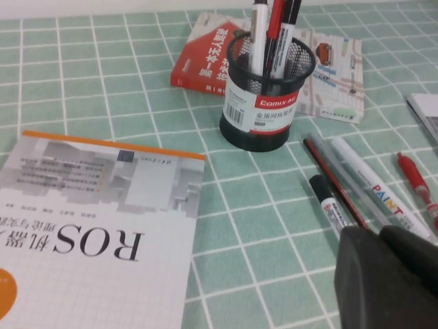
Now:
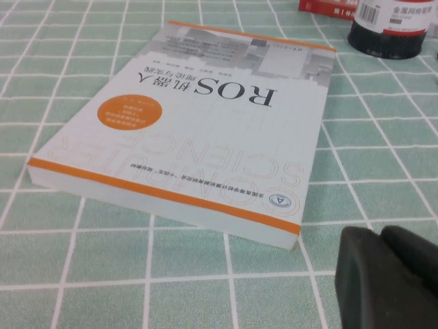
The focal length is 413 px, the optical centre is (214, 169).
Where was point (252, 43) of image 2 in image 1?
[118, 158]
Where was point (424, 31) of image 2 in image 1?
[288, 126]
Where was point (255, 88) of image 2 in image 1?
[121, 233]
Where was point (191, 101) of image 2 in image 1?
[50, 266]
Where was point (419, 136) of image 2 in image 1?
[283, 264]
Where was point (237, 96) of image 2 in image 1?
[101, 250]
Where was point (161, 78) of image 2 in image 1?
[15, 233]
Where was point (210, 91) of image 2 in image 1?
[71, 247]
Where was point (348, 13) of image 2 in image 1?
[219, 90]
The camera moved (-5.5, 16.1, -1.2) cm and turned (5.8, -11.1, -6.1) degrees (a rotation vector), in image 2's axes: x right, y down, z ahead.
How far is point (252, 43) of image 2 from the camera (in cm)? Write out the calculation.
Match in image 1: (118, 158)
Lens distortion: small
With the camera's turn undone = (118, 158) rotated by (-5.8, 11.1, 6.1) degrees = (199, 194)
Disparity in y = 194 - 43 = 151 px
Pixels from centre = 194 - 169 = 25 px
Depth = (focal length · move down - pixels from centre · move ahead) / disparity = (413 · 16.1 - 25 · (-1.2)) / 151 = (6649.3 - (-30)) / 151 = 6679.3 / 151 = 44.2 cm
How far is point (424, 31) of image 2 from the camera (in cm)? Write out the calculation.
Match in image 1: (288, 126)
Lens distortion: small
With the camera's turn undone = (288, 126) rotated by (-5.8, 11.1, 6.1) degrees = (376, 180)
Disparity in y = 180 - 31 = 149 px
Pixels from centre = 180 - 169 = 11 px
Depth = (focal length · move down - pixels from centre · move ahead) / disparity = (413 · 16.1 - 11 · (-1.2)) / 149 = (6649.3 - (-13.2)) / 149 = 6662.5 / 149 = 44.7 cm
